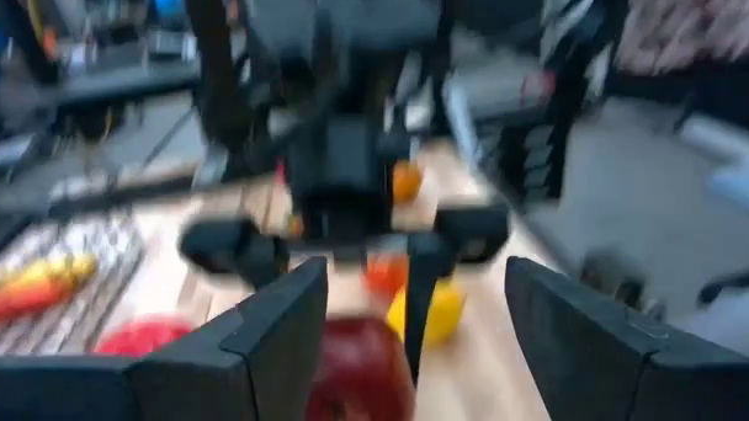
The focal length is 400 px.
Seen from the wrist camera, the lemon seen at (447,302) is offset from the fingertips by 4.6 cm right.
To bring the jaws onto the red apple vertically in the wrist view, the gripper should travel 8.0 cm down.
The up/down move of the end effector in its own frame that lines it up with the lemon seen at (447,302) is 14.0 cm down.
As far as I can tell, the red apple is 17.3 cm from the camera.
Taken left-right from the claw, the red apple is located 1.8 cm left.
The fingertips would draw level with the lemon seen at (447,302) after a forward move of 19.5 cm.
